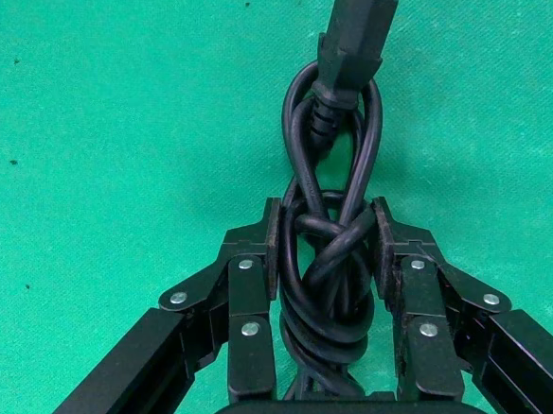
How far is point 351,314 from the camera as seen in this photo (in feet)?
0.514

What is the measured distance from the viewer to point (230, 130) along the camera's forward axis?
177 mm

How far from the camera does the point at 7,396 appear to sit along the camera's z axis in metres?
0.209

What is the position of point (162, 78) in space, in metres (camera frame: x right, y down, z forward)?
(-0.048, -0.055, 0.178)

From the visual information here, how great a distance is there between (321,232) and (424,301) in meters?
0.053

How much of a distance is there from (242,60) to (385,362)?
0.485ft

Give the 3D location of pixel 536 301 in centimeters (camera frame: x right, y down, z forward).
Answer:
(11.3, 4.1, 17.0)

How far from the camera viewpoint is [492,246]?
16.9cm

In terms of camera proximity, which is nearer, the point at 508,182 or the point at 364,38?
the point at 364,38

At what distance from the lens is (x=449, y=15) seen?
16.1 centimetres

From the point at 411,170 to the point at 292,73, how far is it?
6.4 centimetres

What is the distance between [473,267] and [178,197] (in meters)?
0.132

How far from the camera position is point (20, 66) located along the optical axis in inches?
7.30

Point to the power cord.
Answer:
[329,215]

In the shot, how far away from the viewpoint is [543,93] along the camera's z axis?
0.160 metres

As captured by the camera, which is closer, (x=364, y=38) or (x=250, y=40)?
(x=364, y=38)

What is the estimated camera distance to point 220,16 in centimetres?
17.2
